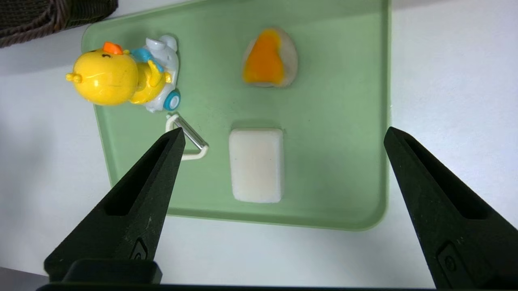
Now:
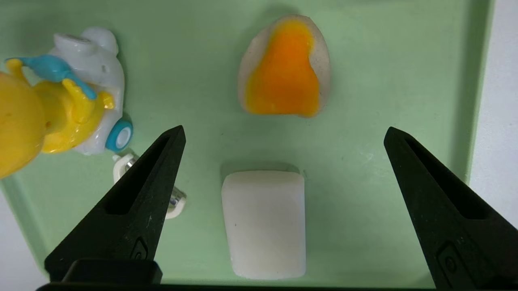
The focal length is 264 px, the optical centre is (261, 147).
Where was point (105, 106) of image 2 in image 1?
[166, 80]
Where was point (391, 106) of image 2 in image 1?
[338, 85]
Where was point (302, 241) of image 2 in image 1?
[277, 172]
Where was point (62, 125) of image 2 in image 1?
[144, 87]
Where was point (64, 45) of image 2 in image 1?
[150, 43]
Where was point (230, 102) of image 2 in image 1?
[239, 82]
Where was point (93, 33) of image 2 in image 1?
[165, 38]
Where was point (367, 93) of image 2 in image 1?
[323, 76]
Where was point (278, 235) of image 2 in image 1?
[262, 167]
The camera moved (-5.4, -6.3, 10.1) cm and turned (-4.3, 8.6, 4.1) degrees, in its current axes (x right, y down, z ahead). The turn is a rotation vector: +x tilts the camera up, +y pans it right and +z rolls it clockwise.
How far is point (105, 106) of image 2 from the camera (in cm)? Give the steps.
Match in image 1: (166, 80)
Lens distortion: small
Corrected for the turn = (166, 80) rotated by (4.3, -8.6, -4.1) degrees = (110, 62)
Parallax in y = 62 - 106 = -44 px
Pixels from centre = 62 - 147 = -85 px
Depth = (focal length × move down - pixels from centre × move ahead) / parallax = (264 × (-6.3) - (-85) × 10.1) / (-44) = (-1663.2 - (-858.5)) / (-44) = -804.7 / (-44) = 18.3 cm
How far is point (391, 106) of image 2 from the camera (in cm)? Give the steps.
Match in image 1: (338, 85)
Lens distortion: small
Corrected for the turn = (338, 85) rotated by (4.3, -8.6, -4.1) degrees = (292, 62)
Parallax in x = 292 - 391 = -99 px
Pixels from centre = 292 - 261 = 31 px
Depth = (focal length × move right - pixels from centre × move ahead) / parallax = (264 × (-5.4) - 31 × 10.1) / (-99) = (-1425.6 - 313.1) / (-99) = -1738.7 / (-99) = 17.6 cm
